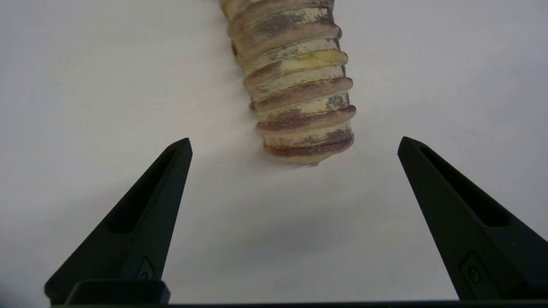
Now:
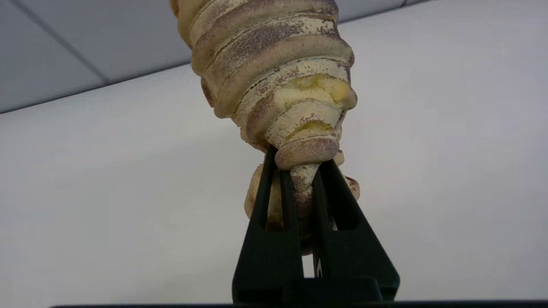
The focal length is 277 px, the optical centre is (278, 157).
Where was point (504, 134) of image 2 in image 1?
[506, 15]
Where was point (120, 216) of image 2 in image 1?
out of view
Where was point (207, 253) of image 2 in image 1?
[32, 181]
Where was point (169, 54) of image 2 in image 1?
out of view
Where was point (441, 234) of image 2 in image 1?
[394, 156]
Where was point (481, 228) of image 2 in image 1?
[447, 148]
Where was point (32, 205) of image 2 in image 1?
out of view
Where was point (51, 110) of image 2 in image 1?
out of view
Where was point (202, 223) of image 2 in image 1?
[19, 132]
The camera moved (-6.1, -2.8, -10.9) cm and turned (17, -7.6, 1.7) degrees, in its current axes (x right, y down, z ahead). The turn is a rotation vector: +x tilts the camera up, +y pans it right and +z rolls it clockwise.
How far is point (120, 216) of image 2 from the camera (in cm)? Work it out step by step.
Match in image 1: out of view, so can't triangulate
Depth ~ 30.8 cm
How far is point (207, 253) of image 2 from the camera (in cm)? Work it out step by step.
Match in image 1: (32, 181)
Lens distortion: small
Corrected for the turn = (32, 181) rotated by (-17, 7.6, -1.7) degrees = (79, 268)
Shift in x = 79 - 207 = -128 px
Pixels from centre = 79 - 278 = -199 px
Depth = (focal length * move right - pixels from centre * move ahead) / shift = (277 * (-6.1) - (-199) * (-10.9)) / (-128) = (-1689.7 - 2169.1) / (-128) = -3858.8 / (-128) = 30.1 cm
